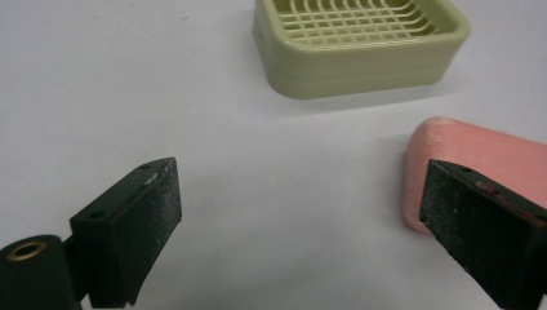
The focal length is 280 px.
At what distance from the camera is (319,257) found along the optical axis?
4.75 inches

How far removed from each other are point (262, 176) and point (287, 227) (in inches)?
1.11

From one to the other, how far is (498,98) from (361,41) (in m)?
0.108

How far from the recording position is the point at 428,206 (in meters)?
0.088

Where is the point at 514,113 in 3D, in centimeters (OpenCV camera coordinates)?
(15.2, -2.7, 17.6)

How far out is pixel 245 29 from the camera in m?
0.202

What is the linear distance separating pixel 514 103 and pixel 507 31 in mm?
87

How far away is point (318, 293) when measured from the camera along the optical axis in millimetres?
113

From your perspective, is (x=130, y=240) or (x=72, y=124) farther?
(x=72, y=124)

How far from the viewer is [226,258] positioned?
118 millimetres

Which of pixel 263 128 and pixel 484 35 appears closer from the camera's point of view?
pixel 263 128

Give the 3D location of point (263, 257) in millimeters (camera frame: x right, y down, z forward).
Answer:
(-4, 44, 119)

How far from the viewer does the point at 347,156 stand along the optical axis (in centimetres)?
14.9

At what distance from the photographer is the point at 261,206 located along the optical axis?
131 mm

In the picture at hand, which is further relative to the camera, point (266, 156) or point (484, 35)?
point (484, 35)

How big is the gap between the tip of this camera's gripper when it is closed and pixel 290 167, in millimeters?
30

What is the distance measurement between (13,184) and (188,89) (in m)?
0.095

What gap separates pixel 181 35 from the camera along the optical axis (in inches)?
7.60

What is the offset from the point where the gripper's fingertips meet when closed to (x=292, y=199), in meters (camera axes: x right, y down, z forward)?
(-0.001, 0.014, 0.021)

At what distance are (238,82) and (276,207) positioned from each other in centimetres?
8.4

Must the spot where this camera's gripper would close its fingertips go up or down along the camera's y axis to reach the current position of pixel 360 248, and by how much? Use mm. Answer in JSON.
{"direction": "down", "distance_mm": 34}

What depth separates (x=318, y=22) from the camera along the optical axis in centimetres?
18.4

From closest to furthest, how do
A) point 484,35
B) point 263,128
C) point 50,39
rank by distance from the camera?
point 263,128, point 50,39, point 484,35

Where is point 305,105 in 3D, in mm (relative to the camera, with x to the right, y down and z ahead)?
(19, -30, 167)

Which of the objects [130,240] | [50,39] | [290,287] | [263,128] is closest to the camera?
[130,240]

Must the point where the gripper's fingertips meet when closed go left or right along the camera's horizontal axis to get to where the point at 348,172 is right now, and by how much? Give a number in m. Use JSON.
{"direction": "right", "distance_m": 0.029}

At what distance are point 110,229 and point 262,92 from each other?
0.127m
